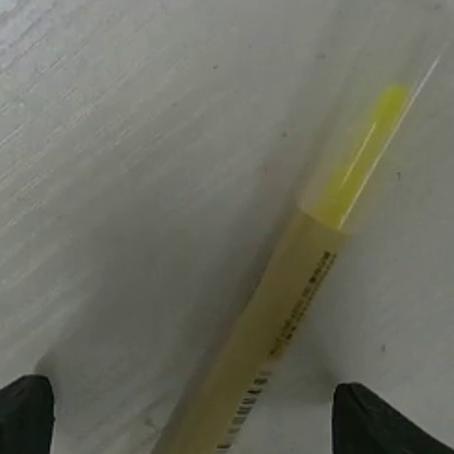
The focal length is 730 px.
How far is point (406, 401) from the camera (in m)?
0.153
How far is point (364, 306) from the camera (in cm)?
14.3
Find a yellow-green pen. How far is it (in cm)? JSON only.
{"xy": [191, 449], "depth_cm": 15.0}
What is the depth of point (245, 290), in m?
0.141
